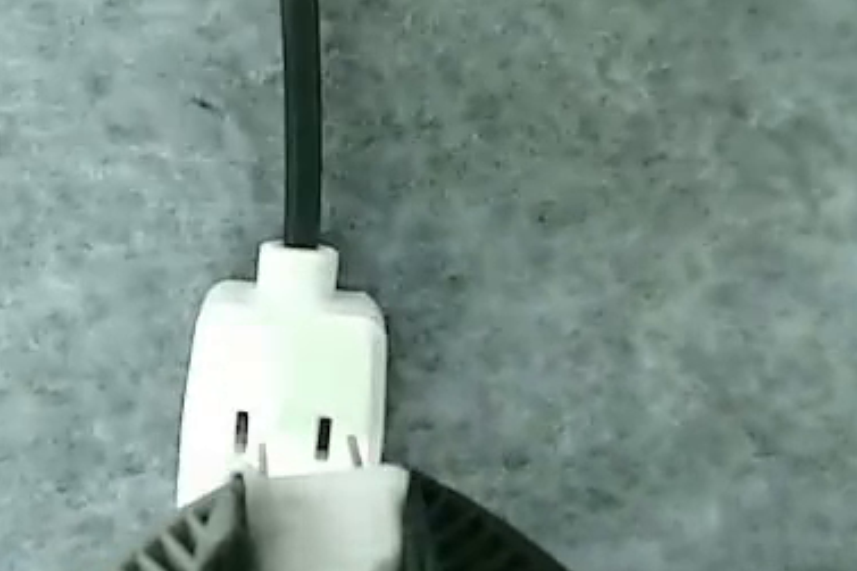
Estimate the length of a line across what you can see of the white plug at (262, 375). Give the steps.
Actual size ≈ 2.8 cm
Edge pixels: (189, 372), (385, 381)
Apparent size = √((385 - 189)² + (381 - 372)²) = 196 px
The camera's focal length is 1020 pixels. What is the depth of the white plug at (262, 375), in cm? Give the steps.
Distance from the camera = focal length × actual size / apparent size = 1020 × 2.8 / 196 = 14.6 cm
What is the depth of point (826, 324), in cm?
17.0
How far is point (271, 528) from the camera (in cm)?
12.7
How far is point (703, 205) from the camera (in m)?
0.163
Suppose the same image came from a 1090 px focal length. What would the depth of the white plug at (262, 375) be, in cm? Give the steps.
Distance from the camera = focal length × actual size / apparent size = 1090 × 2.8 / 196 = 15.6 cm
